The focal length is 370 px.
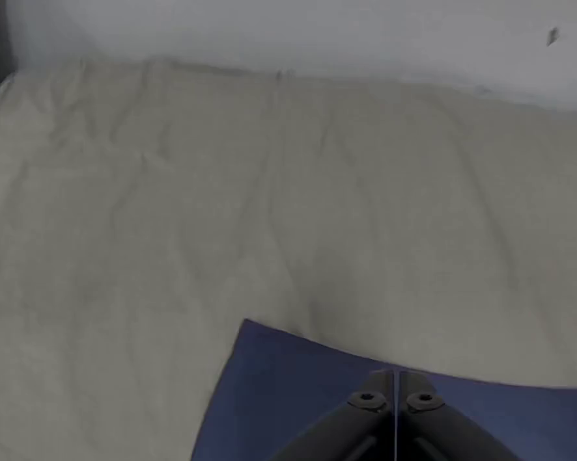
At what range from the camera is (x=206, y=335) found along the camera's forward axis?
0.311 meters

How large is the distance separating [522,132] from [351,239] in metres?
0.456

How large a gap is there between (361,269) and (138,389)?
0.762ft

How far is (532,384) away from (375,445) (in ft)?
0.894

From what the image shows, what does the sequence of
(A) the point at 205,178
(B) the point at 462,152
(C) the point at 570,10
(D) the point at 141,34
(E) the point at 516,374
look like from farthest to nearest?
(D) the point at 141,34
(C) the point at 570,10
(B) the point at 462,152
(A) the point at 205,178
(E) the point at 516,374

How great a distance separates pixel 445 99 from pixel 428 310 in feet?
1.693

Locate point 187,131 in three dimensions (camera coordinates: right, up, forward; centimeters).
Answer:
(-15.6, 14.4, 54.2)

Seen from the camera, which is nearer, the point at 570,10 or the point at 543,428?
the point at 543,428

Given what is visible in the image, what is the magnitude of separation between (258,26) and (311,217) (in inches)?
24.47

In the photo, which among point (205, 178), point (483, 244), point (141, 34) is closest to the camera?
point (483, 244)

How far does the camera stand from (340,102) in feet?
2.047

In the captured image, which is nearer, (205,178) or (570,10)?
(205,178)

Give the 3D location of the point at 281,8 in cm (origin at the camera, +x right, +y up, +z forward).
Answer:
(-4.6, 50.9, 76.8)

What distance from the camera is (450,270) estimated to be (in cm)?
35.3

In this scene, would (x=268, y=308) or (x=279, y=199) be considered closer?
(x=268, y=308)

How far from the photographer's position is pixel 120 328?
1.036 ft

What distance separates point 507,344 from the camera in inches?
11.36

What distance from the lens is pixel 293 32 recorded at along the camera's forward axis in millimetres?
803

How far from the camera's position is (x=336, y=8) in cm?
74.5

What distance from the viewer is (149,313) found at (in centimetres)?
32.7

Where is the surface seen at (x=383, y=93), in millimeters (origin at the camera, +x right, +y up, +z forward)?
(174, 266, 664)

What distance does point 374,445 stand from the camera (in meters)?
0.078

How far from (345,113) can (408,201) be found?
0.776 ft
